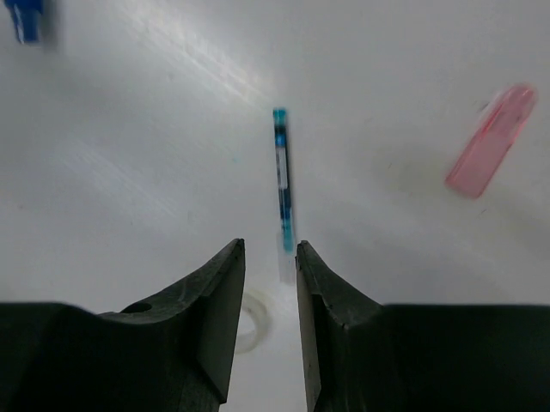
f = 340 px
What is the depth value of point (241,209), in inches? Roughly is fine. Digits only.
11
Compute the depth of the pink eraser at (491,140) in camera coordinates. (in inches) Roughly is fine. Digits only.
10
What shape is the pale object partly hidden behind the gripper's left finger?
A round ring
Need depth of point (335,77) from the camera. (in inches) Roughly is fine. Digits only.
10
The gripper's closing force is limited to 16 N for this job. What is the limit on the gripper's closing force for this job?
The gripper's closing force is limited to 16 N.
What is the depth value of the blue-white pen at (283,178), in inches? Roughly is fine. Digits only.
10
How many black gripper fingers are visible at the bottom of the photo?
Two
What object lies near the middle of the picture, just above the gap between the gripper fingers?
A blue pen
